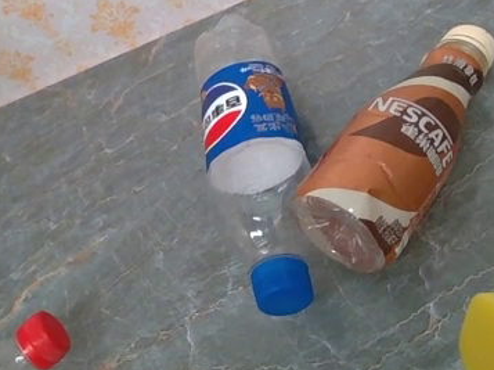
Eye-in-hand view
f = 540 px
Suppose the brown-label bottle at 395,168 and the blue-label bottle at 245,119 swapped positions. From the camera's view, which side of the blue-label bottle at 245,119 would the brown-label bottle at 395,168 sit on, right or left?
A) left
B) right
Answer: A)
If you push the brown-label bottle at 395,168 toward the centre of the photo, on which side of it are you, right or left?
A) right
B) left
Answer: A)
